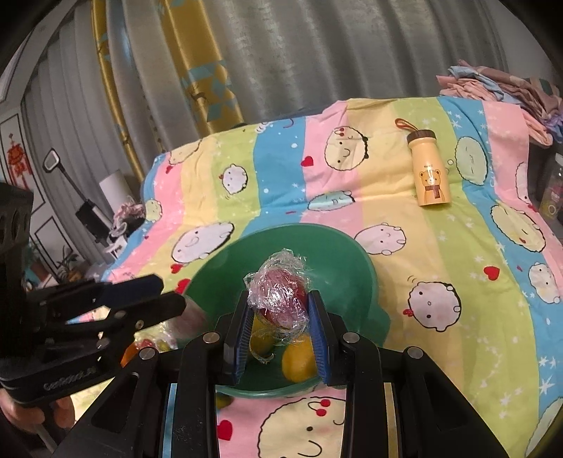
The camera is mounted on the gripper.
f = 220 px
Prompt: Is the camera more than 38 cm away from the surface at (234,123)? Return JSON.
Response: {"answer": true}

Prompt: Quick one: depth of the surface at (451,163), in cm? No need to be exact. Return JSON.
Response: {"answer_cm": 32}

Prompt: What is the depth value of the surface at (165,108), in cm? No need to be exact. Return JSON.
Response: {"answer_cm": 82}

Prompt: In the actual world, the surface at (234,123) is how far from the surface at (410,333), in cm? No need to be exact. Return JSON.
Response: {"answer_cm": 98}

